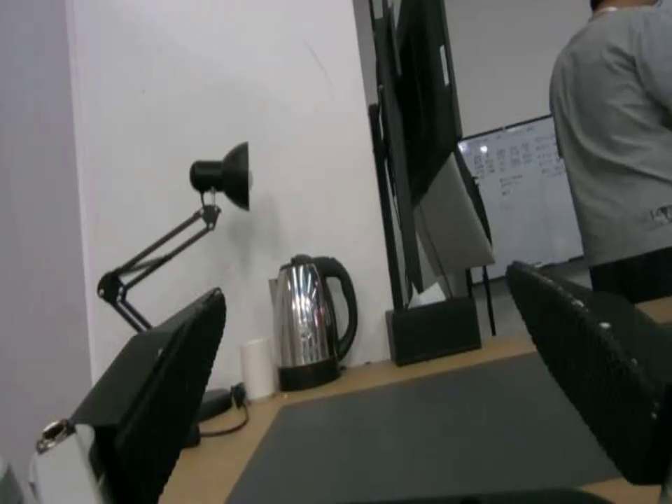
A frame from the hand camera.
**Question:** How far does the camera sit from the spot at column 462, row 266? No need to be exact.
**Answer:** Estimated at 2052 millimetres.

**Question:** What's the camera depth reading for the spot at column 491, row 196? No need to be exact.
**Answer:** Estimated at 2729 millimetres.

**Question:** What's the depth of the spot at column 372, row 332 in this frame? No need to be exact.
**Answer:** Somewhere near 914 millimetres.

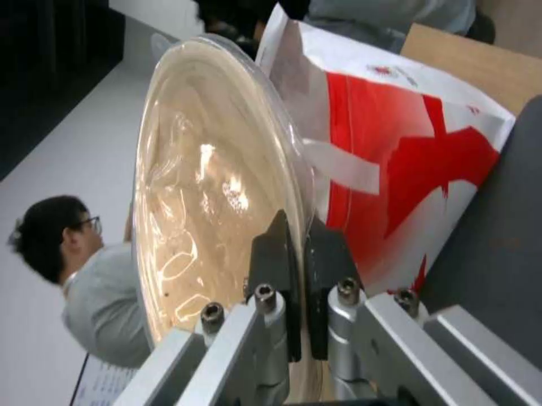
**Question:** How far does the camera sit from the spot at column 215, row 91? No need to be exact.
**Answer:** Estimated at 167 millimetres.

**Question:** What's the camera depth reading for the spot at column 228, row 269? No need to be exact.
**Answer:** Estimated at 190 millimetres.

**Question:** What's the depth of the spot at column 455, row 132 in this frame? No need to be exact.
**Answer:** Somewhere near 326 millimetres.

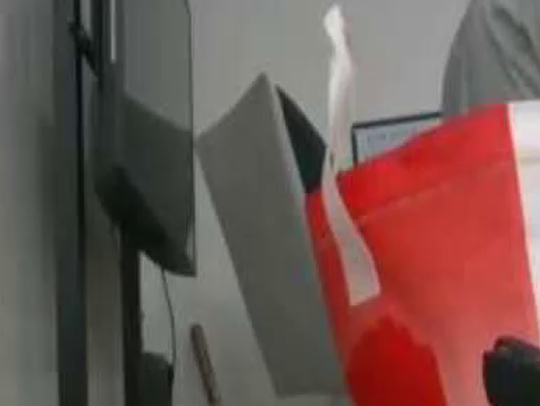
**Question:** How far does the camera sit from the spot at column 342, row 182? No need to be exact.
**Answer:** Estimated at 431 millimetres.

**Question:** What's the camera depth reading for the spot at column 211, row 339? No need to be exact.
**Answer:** Estimated at 3540 millimetres.

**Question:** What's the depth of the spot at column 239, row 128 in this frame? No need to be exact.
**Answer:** Somewhere near 1953 millimetres.

